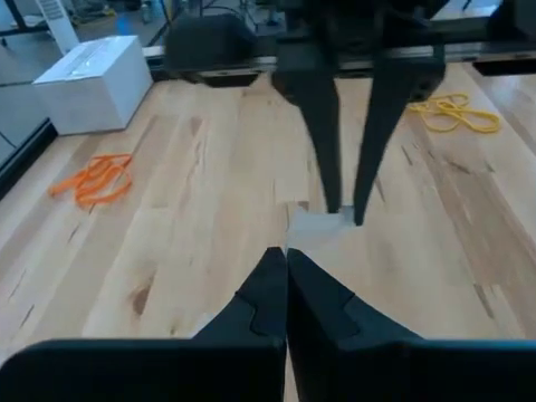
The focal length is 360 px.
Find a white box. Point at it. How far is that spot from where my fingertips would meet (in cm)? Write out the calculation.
Where the fingertips would meet: pixel (285, 267), depth ≈ 11.0 cm
White box: pixel (91, 89), depth ≈ 46.5 cm
Ahead = object depth − fingertip depth = 46.5 − 11.0 = 35.5 cm
Right of the fingertips ≈ -21.8 cm
Down from the fingertips ≈ -16.7 cm
Straight-line distance = √(ahead² + right² + down²) = √(35.5² + (-21.8)² + (-16.7)²) = 44.9 cm
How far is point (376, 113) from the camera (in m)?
0.162
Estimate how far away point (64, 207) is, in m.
0.396
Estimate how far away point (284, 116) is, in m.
0.469
